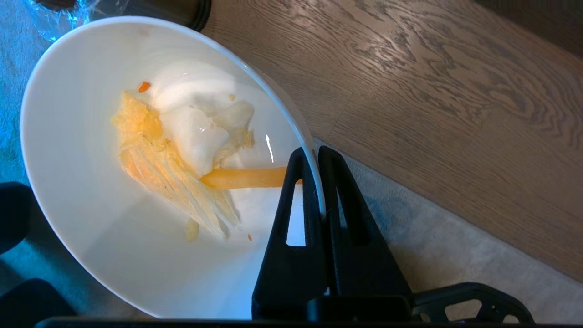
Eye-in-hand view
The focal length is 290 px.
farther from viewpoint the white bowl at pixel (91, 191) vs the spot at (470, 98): The spot at (470, 98).
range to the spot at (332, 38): 26.9 inches.
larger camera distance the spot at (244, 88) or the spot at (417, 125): The spot at (417, 125).
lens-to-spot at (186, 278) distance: 5.5 inches.
